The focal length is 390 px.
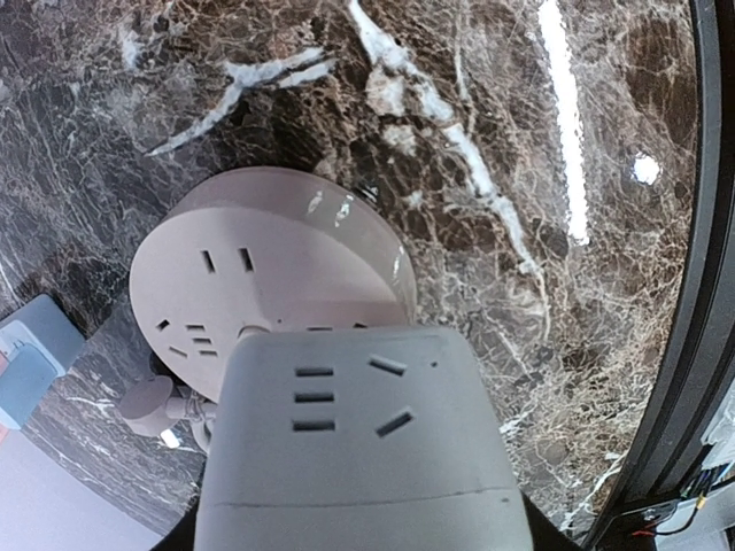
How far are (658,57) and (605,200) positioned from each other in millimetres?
49

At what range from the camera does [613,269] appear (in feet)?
0.400

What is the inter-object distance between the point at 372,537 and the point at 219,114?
4.60 inches

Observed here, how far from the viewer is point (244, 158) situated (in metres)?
0.119

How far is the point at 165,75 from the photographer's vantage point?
4.06 inches

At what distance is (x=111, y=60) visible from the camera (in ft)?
0.329

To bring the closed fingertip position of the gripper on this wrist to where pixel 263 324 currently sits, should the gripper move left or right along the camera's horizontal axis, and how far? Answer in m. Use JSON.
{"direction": "left", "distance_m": 0.032}

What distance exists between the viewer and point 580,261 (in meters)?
0.123

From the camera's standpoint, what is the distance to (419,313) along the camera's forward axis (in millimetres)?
147

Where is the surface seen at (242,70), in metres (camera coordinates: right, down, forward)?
(-0.034, -0.060, 0.101)

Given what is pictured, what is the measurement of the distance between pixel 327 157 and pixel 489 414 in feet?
0.277

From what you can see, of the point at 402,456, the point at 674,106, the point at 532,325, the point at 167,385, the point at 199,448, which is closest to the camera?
the point at 402,456

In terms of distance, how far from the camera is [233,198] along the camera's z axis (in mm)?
100

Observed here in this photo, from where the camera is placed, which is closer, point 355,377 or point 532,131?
point 355,377

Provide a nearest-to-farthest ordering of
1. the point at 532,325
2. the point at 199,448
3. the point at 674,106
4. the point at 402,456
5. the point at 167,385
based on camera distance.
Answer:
the point at 402,456
the point at 674,106
the point at 532,325
the point at 167,385
the point at 199,448

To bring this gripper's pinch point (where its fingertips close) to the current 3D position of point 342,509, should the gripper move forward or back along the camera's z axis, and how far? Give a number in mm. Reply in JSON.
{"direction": "back", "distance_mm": 39}

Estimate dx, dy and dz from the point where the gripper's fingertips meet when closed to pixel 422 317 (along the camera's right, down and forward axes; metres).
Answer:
(0.022, -0.039, 0.055)

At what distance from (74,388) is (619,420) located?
1.224 ft

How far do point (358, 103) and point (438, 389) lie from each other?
0.078 meters

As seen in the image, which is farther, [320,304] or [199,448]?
[199,448]

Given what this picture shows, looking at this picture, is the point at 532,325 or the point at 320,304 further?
the point at 532,325

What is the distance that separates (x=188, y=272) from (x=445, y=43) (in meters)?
0.098

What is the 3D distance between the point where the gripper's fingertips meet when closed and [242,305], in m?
0.064

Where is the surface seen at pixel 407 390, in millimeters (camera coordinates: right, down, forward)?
(9, 21, 71)

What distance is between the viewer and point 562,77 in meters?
0.089

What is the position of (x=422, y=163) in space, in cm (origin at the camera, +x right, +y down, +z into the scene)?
(1.9, -3.3, 11.2)

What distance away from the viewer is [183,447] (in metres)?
0.261
